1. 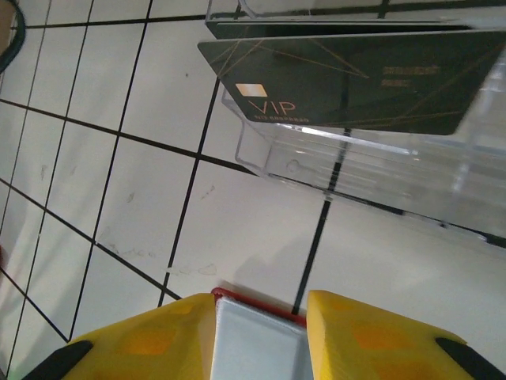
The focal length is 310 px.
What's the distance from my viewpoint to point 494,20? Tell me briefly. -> Approximately 129mm.
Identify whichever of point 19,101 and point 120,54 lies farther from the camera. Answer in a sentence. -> Point 19,101 is the more distant one.
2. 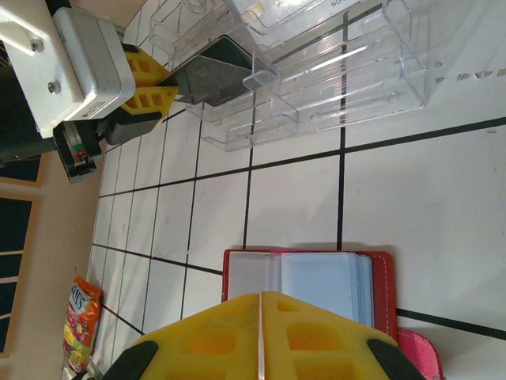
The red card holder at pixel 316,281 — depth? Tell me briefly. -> Close to 205mm.
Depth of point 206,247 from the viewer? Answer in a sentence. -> It's about 329mm away.
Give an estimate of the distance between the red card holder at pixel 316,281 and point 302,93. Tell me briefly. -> Approximately 148mm.
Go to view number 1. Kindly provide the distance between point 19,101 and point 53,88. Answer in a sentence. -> The distance is about 88mm.
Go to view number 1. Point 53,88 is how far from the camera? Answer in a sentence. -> It's about 348mm away.
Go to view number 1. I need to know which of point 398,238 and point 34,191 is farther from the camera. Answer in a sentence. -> Point 34,191 sits farther back.
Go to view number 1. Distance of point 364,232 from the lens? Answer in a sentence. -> I'd estimate 155mm.
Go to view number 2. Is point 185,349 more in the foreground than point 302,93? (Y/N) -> Y
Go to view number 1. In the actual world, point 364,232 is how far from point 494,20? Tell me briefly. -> Around 105mm, point to point.
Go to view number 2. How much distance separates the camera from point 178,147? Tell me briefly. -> Depth: 416mm.
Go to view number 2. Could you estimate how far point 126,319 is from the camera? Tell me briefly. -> Estimated at 460mm.
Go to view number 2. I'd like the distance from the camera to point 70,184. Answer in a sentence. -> It's 701mm away.
